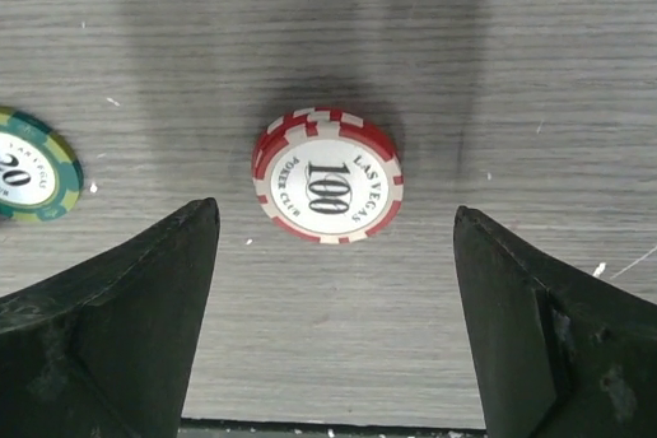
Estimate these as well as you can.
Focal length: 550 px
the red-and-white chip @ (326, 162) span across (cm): 4
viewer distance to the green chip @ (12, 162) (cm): 16
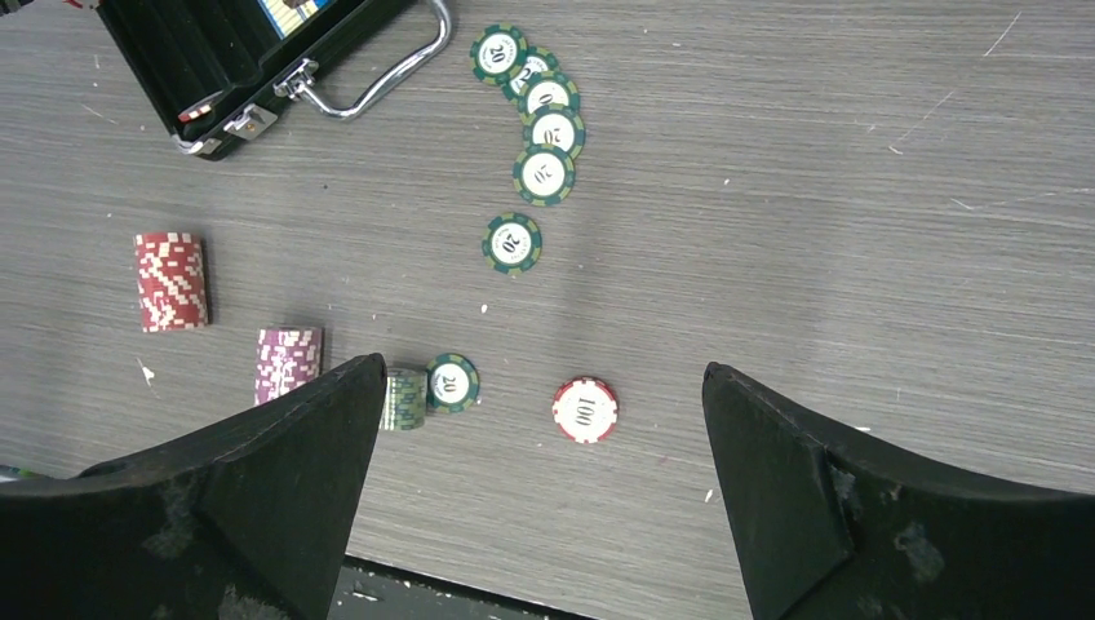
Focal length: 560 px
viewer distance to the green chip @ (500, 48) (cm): 36
